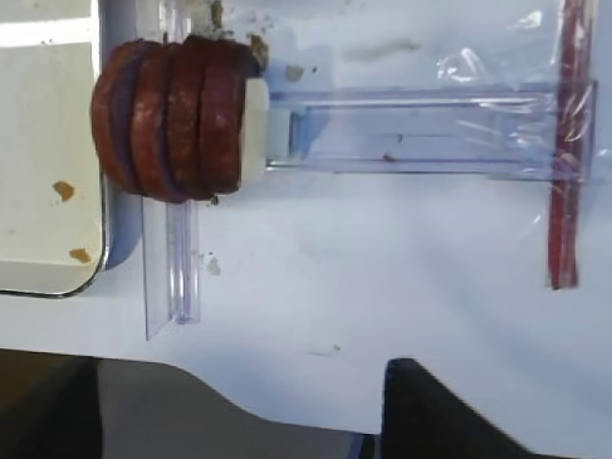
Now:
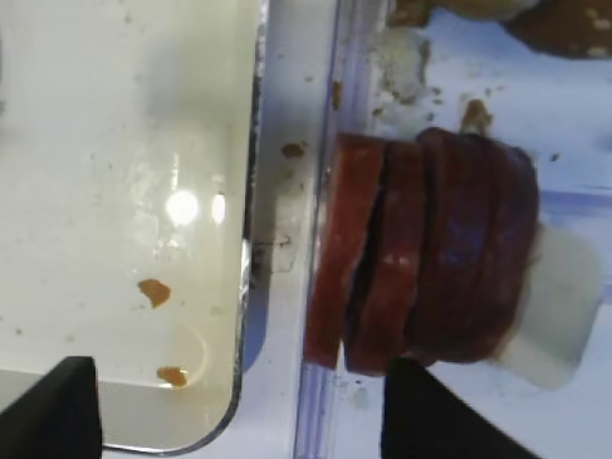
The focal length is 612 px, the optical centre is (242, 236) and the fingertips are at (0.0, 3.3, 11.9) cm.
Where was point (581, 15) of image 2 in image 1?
out of view
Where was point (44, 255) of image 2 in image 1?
out of view
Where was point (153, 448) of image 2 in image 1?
[55, 292]
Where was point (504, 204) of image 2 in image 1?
[213, 63]
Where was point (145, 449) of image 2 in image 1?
[49, 292]
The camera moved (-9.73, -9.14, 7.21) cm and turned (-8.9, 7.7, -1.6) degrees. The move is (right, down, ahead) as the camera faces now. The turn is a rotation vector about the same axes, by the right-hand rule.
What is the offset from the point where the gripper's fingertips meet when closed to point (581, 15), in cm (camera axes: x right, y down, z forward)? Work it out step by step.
Same point in image 1: out of view, so can't triangulate
Depth by eye ≈ 11.6 cm
Right of the camera = (x - centre x) × depth / focal length = (581 - 242) × 11.6 / 612 = 6.4 cm
Down from the camera = (y - centre y) × depth / focal length = (15 - 236) × 11.6 / 612 = -4.2 cm
Offset = (right, down, depth) - fingertips = (6.4, -4.2, 11.6) - (0.0, 3.3, 11.9) = (6.4, -7.5, -0.3) cm
Between the fingers? no
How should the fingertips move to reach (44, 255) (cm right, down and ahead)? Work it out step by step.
Same point in image 1: out of view, so can't triangulate
Depth by eye ≈ 21.4 cm
Right of the camera = (x - centre x) × depth / focal length = (44 - 242) × 21.4 / 612 = -6.9 cm
Down from the camera = (y - centre y) × depth / focal length = (255 - 236) × 21.4 / 612 = 0.7 cm
Offset = (right, down, depth) - fingertips = (-6.9, 0.7, 21.4) - (0.0, 3.3, 11.9) = (-6.9, -2.6, 9.5) cm
Between the fingers? no
